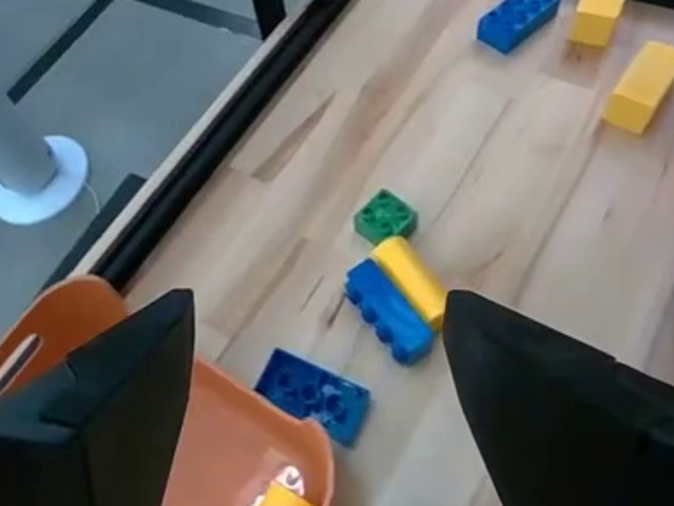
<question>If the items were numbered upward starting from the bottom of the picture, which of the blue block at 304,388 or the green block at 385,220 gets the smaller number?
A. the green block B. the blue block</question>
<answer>B</answer>
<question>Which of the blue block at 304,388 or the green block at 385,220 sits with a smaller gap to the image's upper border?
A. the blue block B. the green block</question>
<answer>B</answer>
